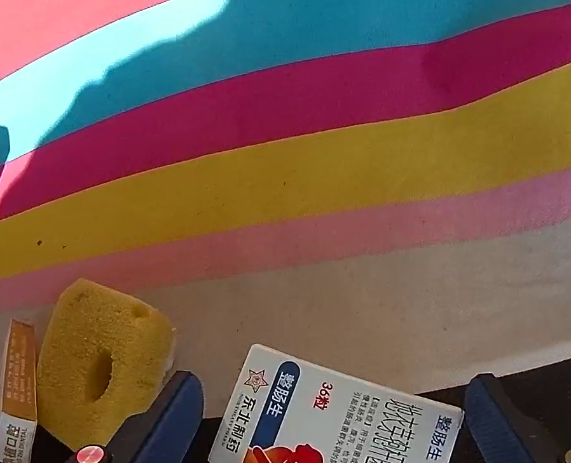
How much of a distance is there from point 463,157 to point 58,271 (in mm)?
213

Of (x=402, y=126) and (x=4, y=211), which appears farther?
(x=4, y=211)

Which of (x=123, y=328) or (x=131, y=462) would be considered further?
(x=123, y=328)

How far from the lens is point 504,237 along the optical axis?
5.80 inches

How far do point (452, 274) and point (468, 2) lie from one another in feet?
0.472

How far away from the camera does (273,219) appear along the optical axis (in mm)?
175

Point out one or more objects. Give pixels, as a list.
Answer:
- white medicine box [339,439]

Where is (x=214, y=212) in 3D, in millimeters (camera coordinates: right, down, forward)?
(-33, -9, 183)

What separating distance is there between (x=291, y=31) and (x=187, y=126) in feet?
0.248

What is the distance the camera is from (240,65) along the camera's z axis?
20.1cm

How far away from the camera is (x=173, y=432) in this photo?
0.087 metres

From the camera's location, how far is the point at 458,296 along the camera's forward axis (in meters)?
0.144

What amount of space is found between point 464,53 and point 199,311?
0.172 m

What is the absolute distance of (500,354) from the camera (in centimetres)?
13.0

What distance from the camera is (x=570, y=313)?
5.05 inches

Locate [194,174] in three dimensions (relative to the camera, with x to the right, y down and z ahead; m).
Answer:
(-0.046, -0.029, 0.193)

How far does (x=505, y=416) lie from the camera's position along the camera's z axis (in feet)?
0.252

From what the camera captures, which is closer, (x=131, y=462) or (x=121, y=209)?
(x=131, y=462)
